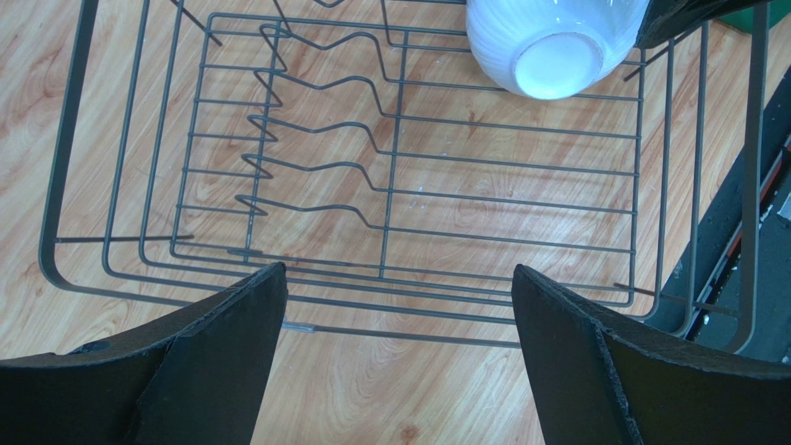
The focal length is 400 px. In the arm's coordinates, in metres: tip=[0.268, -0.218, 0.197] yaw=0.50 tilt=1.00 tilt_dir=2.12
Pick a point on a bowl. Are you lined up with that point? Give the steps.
Bowl: pixel (557, 46)
Spot straight below the gripper: (417, 277)
Error right in the image ≈ 0.087 m
Error up in the image ≈ 0.138 m
Image right, in the arm's axes = (cos(yaw), sin(yaw)) = (cos(0.50), sin(0.50)) = (0.878, 0.479)
Image up, in the arm's axes = (-sin(yaw), cos(yaw)) = (-0.479, 0.878)
Move = error right · image right + error up · image up = 0.087 · (0.878, 0.479) + 0.138 · (-0.479, 0.878) = (0.010, 0.163) m
New position = tip + move = (0.268, -0.218) + (0.010, 0.163) = (0.278, -0.055) m
Length of the move = √(0.010² + 0.163²) = 0.163 m
Lined up (within 0.02 m)? 0.163 ≥ 0.02, so no
